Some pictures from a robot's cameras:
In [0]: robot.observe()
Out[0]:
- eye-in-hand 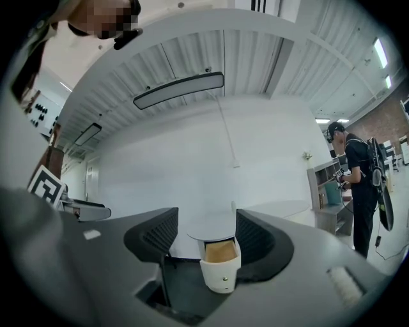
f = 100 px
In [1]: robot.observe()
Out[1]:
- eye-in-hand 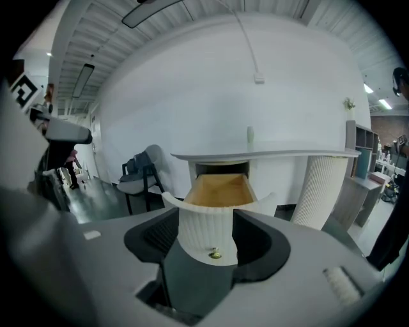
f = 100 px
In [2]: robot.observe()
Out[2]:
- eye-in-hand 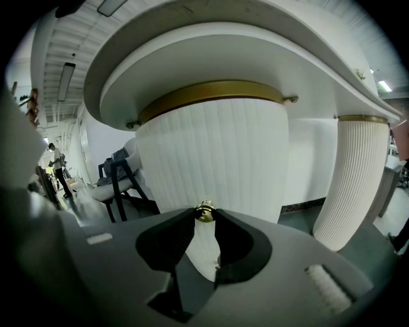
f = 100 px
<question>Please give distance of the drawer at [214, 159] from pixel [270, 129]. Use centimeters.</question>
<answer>7 cm</answer>
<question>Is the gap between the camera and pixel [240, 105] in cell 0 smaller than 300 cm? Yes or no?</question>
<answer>yes</answer>
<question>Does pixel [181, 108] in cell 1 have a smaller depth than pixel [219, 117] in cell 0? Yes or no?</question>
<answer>yes</answer>
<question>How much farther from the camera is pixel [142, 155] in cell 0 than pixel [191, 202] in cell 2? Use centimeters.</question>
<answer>135 cm</answer>
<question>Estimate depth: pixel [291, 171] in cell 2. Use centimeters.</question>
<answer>52 cm</answer>
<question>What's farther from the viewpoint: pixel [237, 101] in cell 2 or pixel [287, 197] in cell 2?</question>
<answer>pixel [287, 197] in cell 2</answer>
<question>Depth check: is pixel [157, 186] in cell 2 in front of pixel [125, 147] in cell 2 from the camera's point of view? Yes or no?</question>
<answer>yes</answer>
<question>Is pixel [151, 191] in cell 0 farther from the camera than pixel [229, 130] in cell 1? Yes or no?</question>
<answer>yes</answer>
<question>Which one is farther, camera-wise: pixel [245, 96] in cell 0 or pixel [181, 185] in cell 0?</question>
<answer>pixel [245, 96] in cell 0</answer>
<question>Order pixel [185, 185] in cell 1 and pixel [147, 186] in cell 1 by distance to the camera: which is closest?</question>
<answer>pixel [147, 186] in cell 1</answer>
